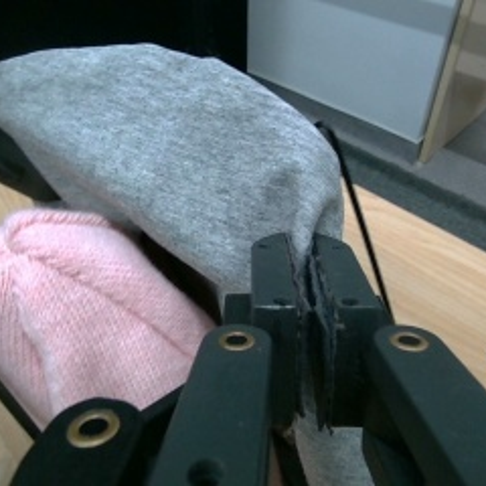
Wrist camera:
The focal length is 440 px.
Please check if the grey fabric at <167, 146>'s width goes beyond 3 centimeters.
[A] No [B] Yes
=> B
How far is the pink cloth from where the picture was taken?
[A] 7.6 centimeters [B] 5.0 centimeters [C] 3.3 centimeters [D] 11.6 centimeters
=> D
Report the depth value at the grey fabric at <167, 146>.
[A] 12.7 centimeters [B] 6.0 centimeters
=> A
